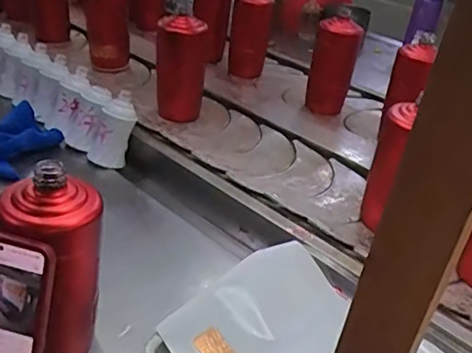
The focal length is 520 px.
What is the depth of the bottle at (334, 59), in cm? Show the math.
Opposite edges: (345, 16), (318, 114)
Real size ≈ 20.1 cm
Apparent size = sqrt((345 - 318)^2 + (114 - 16)^2) = 102 px
Depth = focal length * real size / apparent size = 520 * 20.1 / 102 = 102.5 cm
